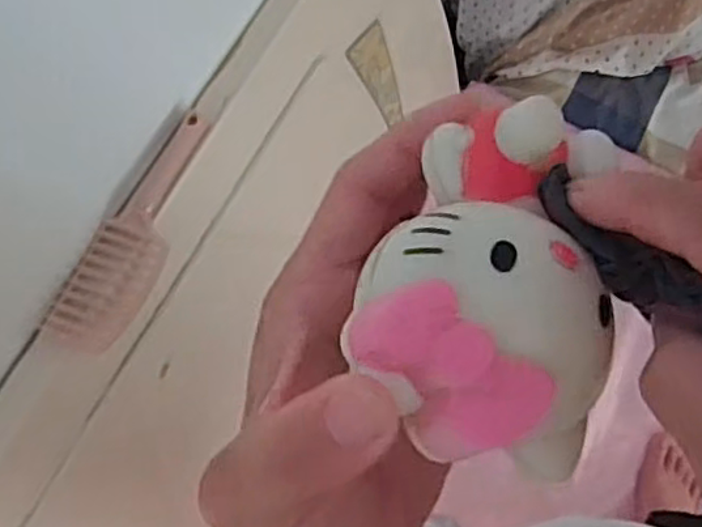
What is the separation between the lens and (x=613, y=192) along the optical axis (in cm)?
18.9

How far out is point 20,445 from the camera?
824mm

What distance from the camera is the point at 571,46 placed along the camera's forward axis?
4.566 ft

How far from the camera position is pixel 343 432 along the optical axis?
18.3 cm

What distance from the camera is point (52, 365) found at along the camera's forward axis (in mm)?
828

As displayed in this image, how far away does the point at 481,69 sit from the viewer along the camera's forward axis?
155.4 centimetres

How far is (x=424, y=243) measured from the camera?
0.628 ft

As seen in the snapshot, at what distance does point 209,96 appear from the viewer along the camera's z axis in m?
0.868

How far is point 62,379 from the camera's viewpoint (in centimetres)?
83.0
